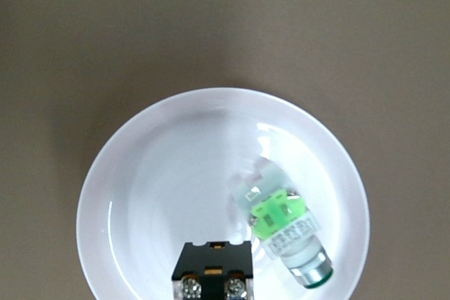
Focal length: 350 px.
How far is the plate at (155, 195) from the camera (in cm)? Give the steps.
Actual size ≈ 18.2 cm
Edges: (77, 214), (369, 216)
Size in the image = √((369 − 77)² + (216 − 214)²) = 292 px
Distance from the camera = focal length × actual size ÷ size in the image = 350 × 18.2 ÷ 292 = 21.8 cm
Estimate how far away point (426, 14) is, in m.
0.213
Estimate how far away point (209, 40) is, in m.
0.209
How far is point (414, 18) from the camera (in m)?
0.213
